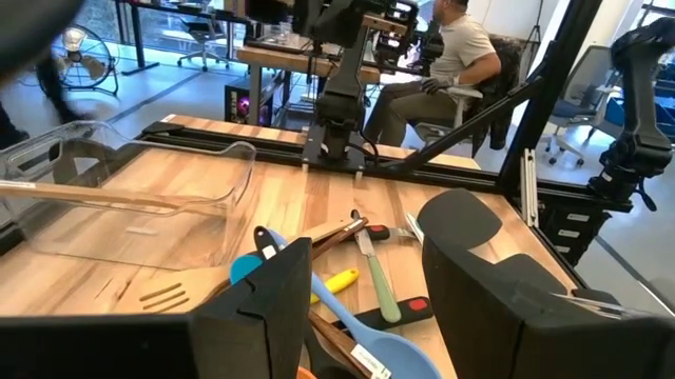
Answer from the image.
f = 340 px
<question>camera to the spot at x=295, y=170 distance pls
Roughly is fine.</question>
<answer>67 cm</answer>
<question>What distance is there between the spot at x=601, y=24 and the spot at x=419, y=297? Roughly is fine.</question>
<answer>440 cm</answer>
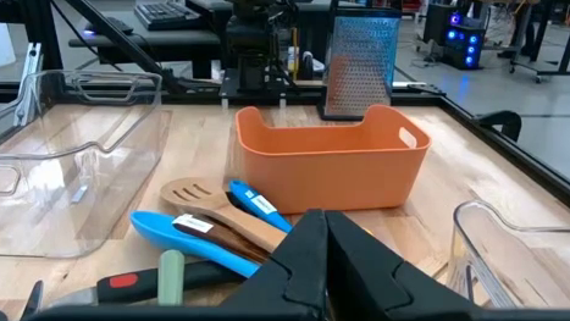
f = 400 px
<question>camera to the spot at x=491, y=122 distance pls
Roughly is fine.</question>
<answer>64 cm</answer>
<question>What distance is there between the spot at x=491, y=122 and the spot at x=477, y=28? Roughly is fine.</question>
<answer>426 cm</answer>
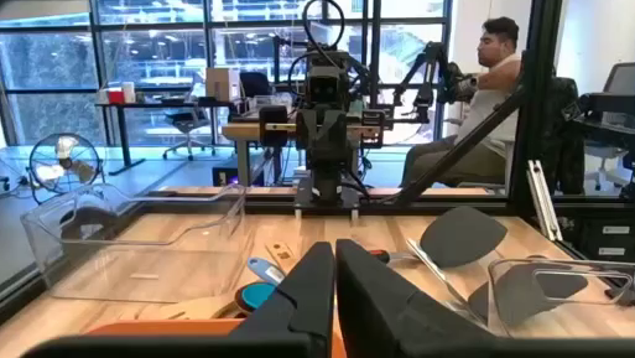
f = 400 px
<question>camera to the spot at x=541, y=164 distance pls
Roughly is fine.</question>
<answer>75 cm</answer>
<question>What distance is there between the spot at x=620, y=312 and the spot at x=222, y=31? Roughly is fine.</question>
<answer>460 cm</answer>
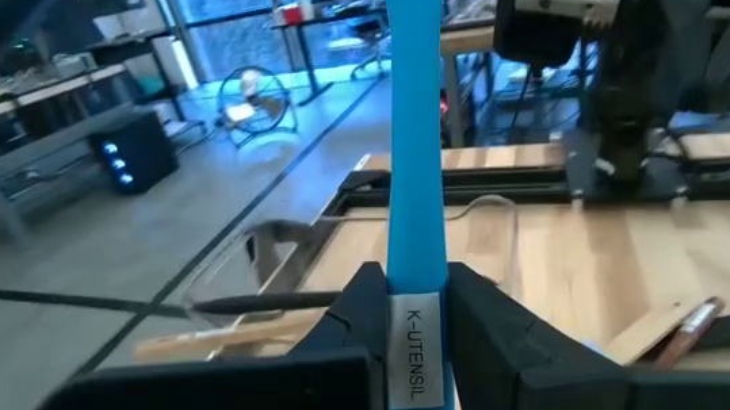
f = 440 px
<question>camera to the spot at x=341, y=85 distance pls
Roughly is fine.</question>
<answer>491 cm</answer>
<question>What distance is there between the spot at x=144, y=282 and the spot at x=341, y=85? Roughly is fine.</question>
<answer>330 cm</answer>
